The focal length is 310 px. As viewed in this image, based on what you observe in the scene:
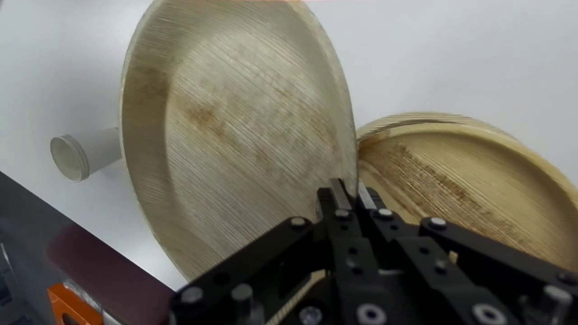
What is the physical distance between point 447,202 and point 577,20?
17.1 centimetres

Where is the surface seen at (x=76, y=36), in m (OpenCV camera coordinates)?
(-0.348, -0.211, 0.518)

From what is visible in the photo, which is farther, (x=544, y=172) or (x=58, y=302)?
(x=58, y=302)

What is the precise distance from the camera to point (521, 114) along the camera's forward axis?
0.269 meters

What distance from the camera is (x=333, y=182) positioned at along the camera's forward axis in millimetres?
162

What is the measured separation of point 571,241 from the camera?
0.811 feet

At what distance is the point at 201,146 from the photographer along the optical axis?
0.848 ft

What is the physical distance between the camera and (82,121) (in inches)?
23.61

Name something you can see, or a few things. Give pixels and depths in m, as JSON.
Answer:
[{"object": "plate", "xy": [249, 135], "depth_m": 0.234}]

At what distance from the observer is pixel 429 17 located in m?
0.277

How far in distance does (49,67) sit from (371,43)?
0.607 metres

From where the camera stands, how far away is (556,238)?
10.01 inches

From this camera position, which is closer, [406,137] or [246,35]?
[246,35]

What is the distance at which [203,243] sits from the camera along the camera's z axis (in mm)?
267

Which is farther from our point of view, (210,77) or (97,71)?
(97,71)

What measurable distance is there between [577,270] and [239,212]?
0.279 m

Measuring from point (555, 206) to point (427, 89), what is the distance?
14.0 centimetres

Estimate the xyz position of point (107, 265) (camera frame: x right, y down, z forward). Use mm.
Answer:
(-489, 286, 854)
